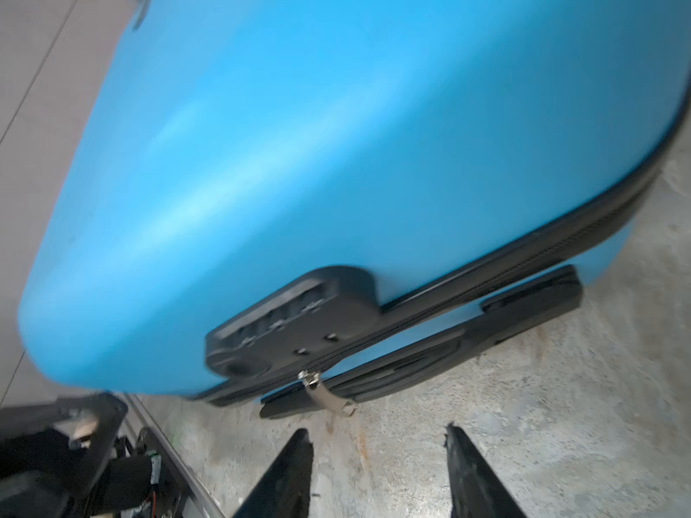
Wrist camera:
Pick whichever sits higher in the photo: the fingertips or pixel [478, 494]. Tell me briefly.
In the photo, the fingertips appear higher than pixel [478, 494].
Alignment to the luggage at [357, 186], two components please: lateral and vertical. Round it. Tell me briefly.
0 cm left and 7 cm up.
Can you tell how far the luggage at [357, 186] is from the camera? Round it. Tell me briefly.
7 cm or so.
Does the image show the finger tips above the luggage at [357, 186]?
No.
